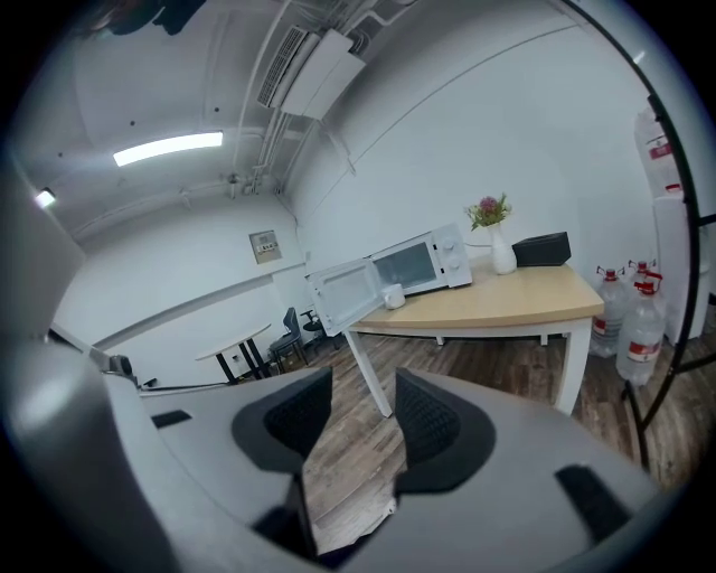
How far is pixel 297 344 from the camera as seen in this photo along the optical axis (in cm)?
255.7

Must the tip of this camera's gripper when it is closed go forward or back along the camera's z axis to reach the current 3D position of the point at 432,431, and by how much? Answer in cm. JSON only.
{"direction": "back", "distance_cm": 4.0}

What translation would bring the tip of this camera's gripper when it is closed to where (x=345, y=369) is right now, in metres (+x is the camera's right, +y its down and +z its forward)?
(-0.176, 0.896, 1.702)

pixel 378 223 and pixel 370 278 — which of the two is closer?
pixel 370 278

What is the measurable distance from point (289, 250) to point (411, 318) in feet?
10.03

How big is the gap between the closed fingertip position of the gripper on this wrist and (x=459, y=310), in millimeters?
462

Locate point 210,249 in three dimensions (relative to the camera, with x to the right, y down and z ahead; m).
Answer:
(-2.461, -0.614, 2.209)

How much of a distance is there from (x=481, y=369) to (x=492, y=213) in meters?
1.11

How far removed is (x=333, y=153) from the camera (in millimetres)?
1898

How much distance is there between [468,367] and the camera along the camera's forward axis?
1130mm

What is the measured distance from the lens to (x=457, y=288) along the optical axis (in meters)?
0.66

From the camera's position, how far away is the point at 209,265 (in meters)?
2.18

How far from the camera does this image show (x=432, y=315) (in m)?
0.51

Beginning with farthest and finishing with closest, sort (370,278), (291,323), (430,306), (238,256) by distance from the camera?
(238,256) → (291,323) → (370,278) → (430,306)

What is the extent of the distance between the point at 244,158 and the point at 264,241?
4.792 feet

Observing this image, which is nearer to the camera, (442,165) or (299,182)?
(442,165)

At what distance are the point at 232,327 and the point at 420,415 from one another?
3.09 meters

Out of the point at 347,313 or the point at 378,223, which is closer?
the point at 347,313

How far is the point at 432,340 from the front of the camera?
5.698 feet

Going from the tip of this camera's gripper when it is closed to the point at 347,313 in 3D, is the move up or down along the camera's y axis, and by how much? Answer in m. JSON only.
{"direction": "down", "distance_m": 0.061}

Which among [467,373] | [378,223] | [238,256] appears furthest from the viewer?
[238,256]

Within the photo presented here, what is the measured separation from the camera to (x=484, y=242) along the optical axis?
1103mm

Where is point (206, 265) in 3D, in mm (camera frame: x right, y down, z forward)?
(-2468, -330, 2142)

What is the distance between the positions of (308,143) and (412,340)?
317.8cm

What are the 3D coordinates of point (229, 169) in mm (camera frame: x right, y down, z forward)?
(-2165, -1930, 2047)

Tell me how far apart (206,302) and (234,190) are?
6.513 feet

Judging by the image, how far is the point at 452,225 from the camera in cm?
58.0
